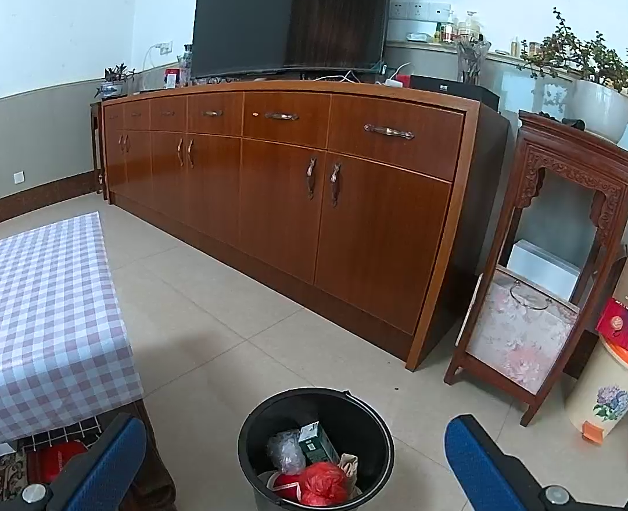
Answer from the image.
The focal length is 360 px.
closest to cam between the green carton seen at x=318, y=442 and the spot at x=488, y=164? The green carton seen at x=318, y=442 is closer.
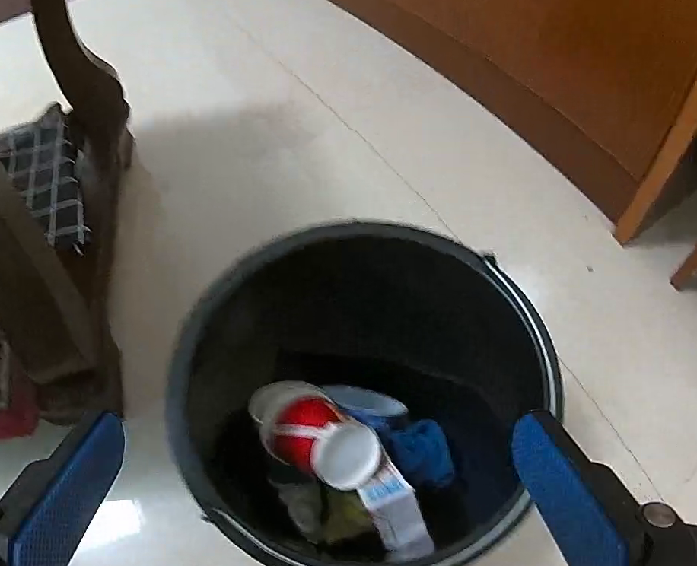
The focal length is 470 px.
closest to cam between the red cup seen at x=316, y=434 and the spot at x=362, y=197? The red cup seen at x=316, y=434 is closer.
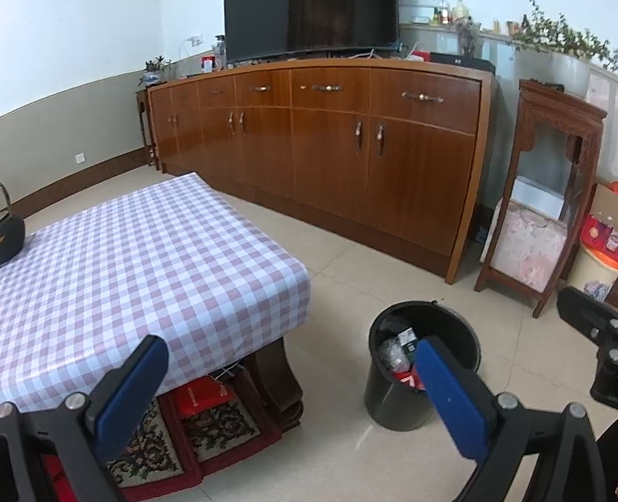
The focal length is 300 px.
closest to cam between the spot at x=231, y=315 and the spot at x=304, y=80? The spot at x=231, y=315 is closer.
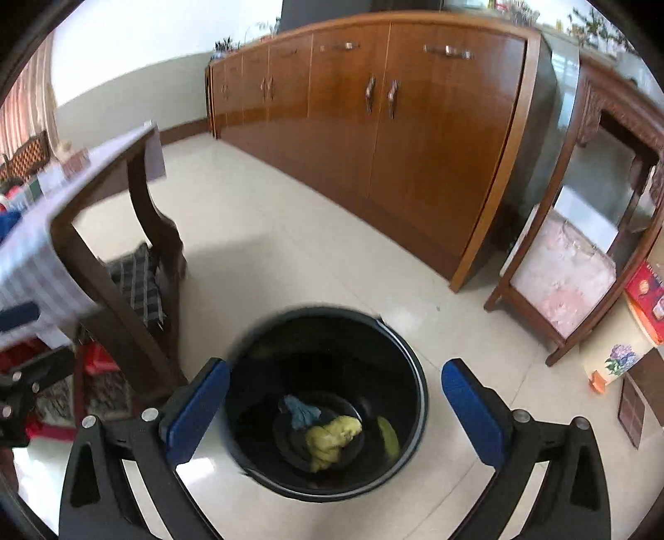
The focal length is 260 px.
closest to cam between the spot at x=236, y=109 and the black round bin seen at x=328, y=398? The black round bin seen at x=328, y=398 is closer.
